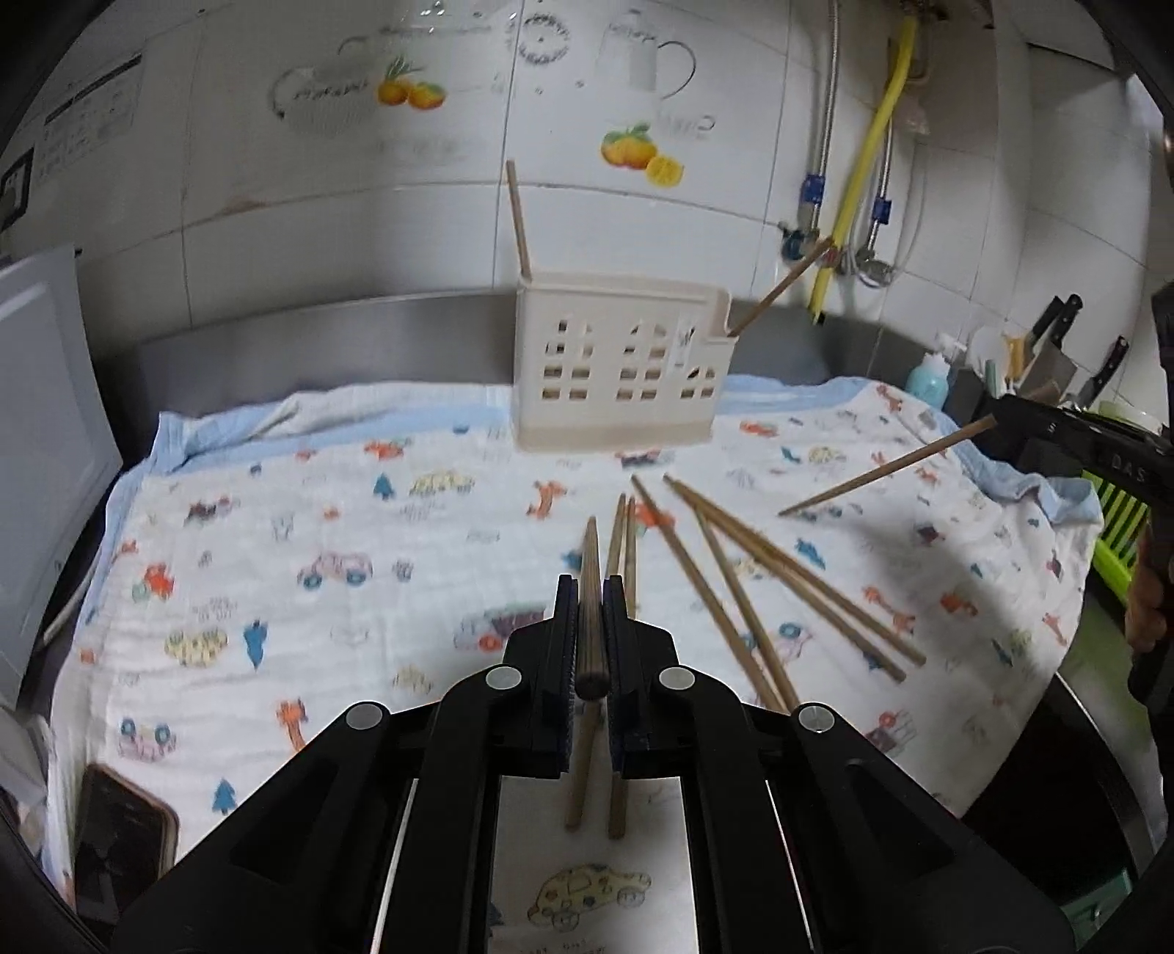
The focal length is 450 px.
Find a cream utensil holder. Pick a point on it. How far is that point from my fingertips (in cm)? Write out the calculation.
Where the fingertips would meet: at (591, 593), depth ≈ 13.1 cm
Cream utensil holder: at (615, 368), depth ≈ 35.7 cm
Forward = object depth − fingertip depth = 35.7 − 13.1 = 22.6 cm
Right of the fingertips ≈ 1.9 cm
Down from the fingertips ≈ -12.1 cm
Total distance = √(forward² + right² + down²) = √(22.6² + 1.9² + (-12.1)²) = 25.7 cm
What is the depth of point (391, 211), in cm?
34.1
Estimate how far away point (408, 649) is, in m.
0.214
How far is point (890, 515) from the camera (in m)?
0.366
